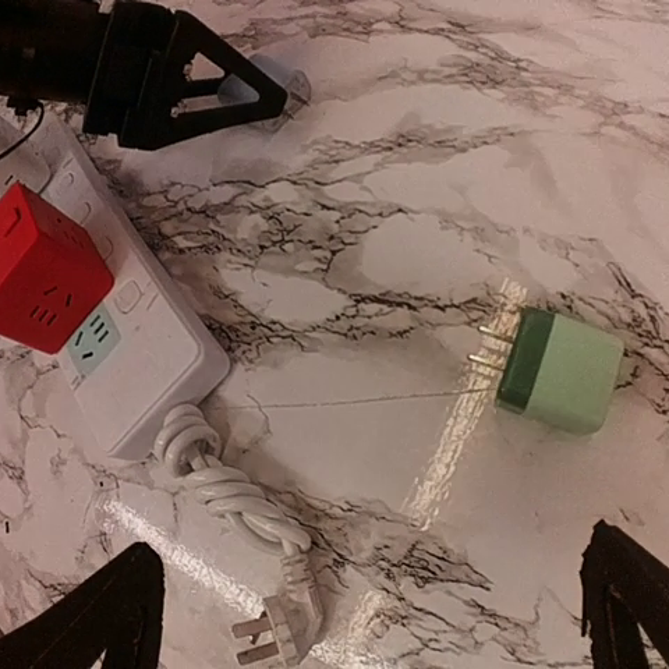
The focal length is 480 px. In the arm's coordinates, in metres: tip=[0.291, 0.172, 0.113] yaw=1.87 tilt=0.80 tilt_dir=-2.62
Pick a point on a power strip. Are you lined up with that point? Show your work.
Power strip: at (142, 356)
Going straight down, the gripper lands at: (422, 530)
Offset right in the image ≈ -0.126 m
Offset up in the image ≈ 0.079 m
Image right, in the arm's axes = (cos(yaw), sin(yaw)) = (cos(1.87), sin(1.87)) = (-0.295, 0.956)
Image up, in the arm's axes = (-sin(yaw), cos(yaw)) = (-0.956, -0.295)
Move = offset right × image right + offset up × image up = -0.126 × (-0.295, 0.956) + 0.079 × (-0.956, -0.295) = (-0.038, -0.144) m
New position = tip + move = (0.291, 0.172) + (-0.038, -0.144) = (0.253, 0.028) m
Distance to move = √((-0.038)² + (-0.144)²) = 0.149 m
Lined up (within 0.02 m)? 0.149 ≥ 0.02, so no
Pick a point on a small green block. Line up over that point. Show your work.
Small green block: at (560, 375)
Going straight down, the gripper lands at: (422, 530)
Offset right in the image ≈ 0.059 m
Offset up in the image ≈ 0.057 m
Image right, in the arm's axes = (cos(yaw), sin(yaw)) = (cos(1.87), sin(1.87)) = (-0.295, 0.956)
Image up, in the arm's axes = (-sin(yaw), cos(yaw)) = (-0.956, -0.295)
Move = offset right × image right + offset up × image up = 0.059 × (-0.295, 0.956) + 0.057 × (-0.956, -0.295) = (-0.072, 0.040) m
New position = tip + move = (0.291, 0.172) + (-0.072, 0.040) = (0.219, 0.212) m
Distance to move = √((-0.072)² + 0.040²) = 0.082 m
Lined up before moving (within 0.02 m)? 0.082 ≥ 0.02, so no
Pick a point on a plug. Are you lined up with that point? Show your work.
Plug: at (291, 619)
Going straight down, the gripper lands at: (422, 530)
Offset right in the image ≈ -0.051 m
Offset up in the image ≈ -0.038 m
Image right, in the arm's axes = (cos(yaw), sin(yaw)) = (cos(1.87), sin(1.87)) = (-0.295, 0.956)
Image up, in the arm's axes = (-sin(yaw), cos(yaw)) = (-0.956, -0.295)
Move = offset right × image right + offset up × image up = -0.051 × (-0.295, 0.956) + (-0.038) × (-0.956, -0.295) = (0.051, -0.038) m
New position = tip + move = (0.291, 0.172) + (0.051, -0.038) = (0.342, 0.134) m
Distance to move = √(0.051² + (-0.038)²) = 0.064 m
Lined up (within 0.02 m)? 0.064 ≥ 0.02, so no
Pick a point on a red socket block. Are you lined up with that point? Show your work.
Red socket block: at (34, 272)
Going straight down, the gripper lands at: (422, 530)
Offset right in the image ≈ -0.164 m
Offset up in the image ≈ 0.108 m
Image right, in the arm's axes = (cos(yaw), sin(yaw)) = (cos(1.87), sin(1.87)) = (-0.295, 0.956)
Image up, in the arm's axes = (-sin(yaw), cos(yaw)) = (-0.956, -0.295)
Move = offset right × image right + offset up × image up = -0.164 × (-0.295, 0.956) + 0.108 × (-0.956, -0.295) = (-0.055, -0.189) m
New position = tip + move = (0.291, 0.172) + (-0.055, -0.189) = (0.236, -0.017) m
Distance to move = √((-0.055)² + (-0.189)²) = 0.197 m
Lined up (within 0.02 m)? 0.197 ≥ 0.02, so no
